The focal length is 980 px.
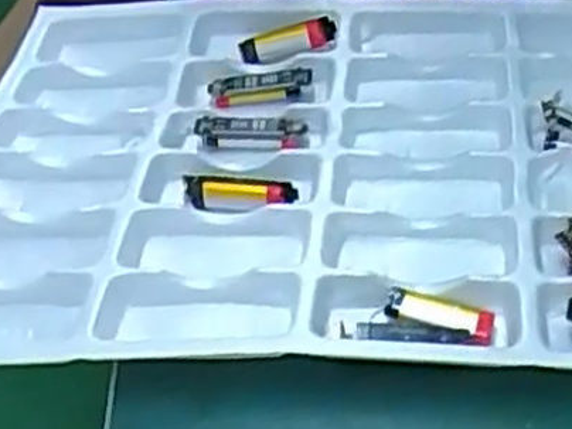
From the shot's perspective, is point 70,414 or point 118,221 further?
point 118,221

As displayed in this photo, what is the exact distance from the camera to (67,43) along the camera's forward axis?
73.5 cm

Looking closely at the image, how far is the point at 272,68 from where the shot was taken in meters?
0.67

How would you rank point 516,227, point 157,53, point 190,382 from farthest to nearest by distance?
point 157,53 → point 516,227 → point 190,382

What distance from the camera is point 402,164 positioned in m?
0.59

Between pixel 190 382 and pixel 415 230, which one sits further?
pixel 415 230

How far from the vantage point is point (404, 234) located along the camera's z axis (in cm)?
55.1

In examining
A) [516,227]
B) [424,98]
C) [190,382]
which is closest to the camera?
[190,382]

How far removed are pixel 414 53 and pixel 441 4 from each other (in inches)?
1.81

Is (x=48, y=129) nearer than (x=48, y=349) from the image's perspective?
No

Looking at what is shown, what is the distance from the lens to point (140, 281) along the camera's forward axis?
21.04 inches

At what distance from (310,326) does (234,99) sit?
219mm

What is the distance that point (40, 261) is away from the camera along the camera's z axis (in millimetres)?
565

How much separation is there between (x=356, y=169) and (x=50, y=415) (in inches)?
8.75

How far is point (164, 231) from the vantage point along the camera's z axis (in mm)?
574

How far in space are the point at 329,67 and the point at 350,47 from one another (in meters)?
0.03

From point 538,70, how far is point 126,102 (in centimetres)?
28.1

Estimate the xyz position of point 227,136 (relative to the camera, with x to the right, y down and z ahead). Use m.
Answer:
(-0.037, -0.050, 0.626)

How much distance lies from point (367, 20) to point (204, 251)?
0.22 meters

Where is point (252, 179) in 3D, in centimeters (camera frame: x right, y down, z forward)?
(-2.0, -2.1, 58.7)

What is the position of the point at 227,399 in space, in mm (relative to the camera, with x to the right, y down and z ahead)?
(-28, 90, 479)

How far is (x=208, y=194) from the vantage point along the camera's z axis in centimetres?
58.5

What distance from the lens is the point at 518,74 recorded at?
0.63 metres
